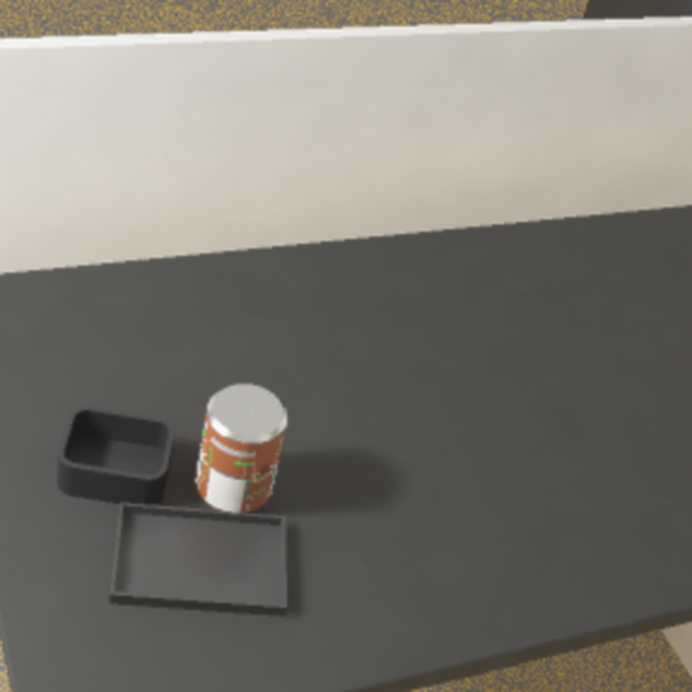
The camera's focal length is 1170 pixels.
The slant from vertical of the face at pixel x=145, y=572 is 90°.
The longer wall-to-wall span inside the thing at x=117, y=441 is 0.092 m.
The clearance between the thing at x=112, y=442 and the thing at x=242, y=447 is 0.028 m.
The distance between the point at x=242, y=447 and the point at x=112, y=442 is 0.170 m.
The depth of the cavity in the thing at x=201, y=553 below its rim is 0.011 m.
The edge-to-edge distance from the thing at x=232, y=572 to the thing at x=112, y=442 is 0.007 m.
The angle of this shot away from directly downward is 48°.
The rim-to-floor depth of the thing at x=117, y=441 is 0.037 m.
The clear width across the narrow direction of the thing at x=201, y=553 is 0.097 m.
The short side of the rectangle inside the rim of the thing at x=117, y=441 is 0.069 m.
